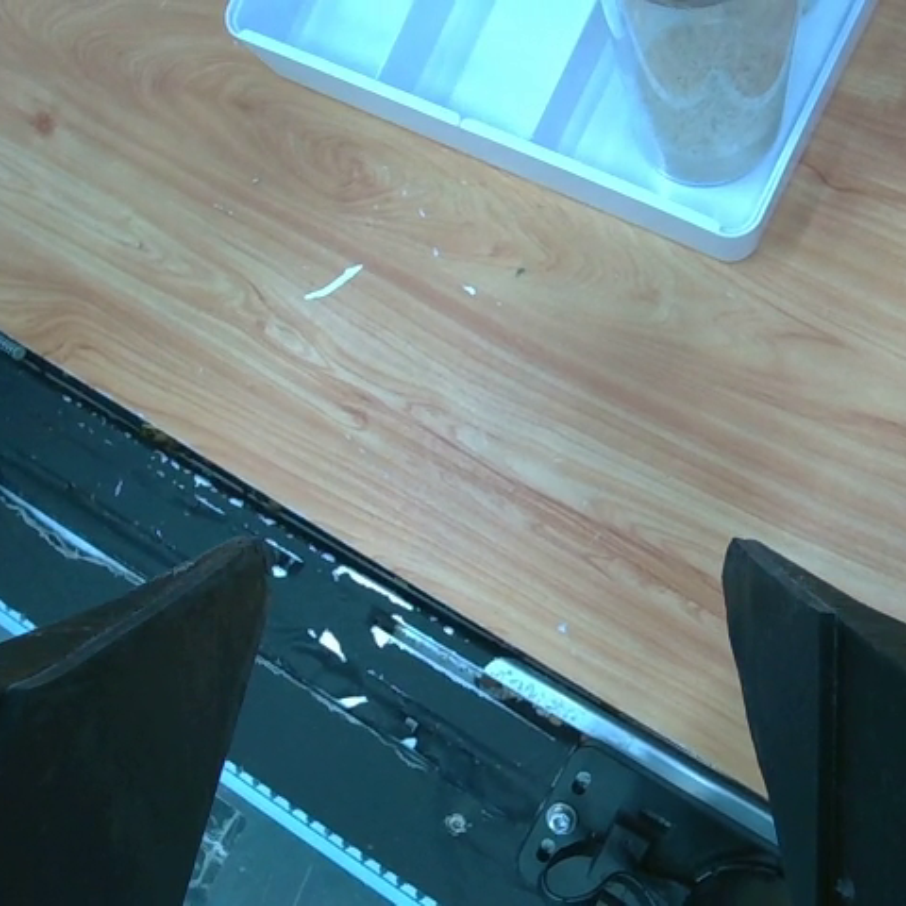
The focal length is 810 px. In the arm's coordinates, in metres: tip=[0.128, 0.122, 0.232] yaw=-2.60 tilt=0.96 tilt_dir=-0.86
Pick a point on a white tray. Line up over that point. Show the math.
White tray: pixel (489, 74)
Where the gripper would land: (629, 527)
Error right in the image ~ -0.064 m
Error up in the image ~ 0.214 m
Image right, in the arm's axes = (cos(yaw), sin(yaw)) = (cos(-2.60), sin(-2.60)) = (-0.857, -0.516)
Image up, in the arm's axes = (-sin(yaw), cos(yaw)) = (0.516, -0.857)
Move = error right * image right + error up * image up = -0.064 * (-0.857, -0.516) + 0.214 * (0.516, -0.857) = (0.165, -0.150) m
Target = tip + move = (0.128, 0.122) + (0.165, -0.150) = (0.293, -0.028) m
Length of the move = sqrt(0.165**2 + (-0.150)**2) = 0.223 m
Lined up already (within 0.02 m)? 0.223 >= 0.02, so no
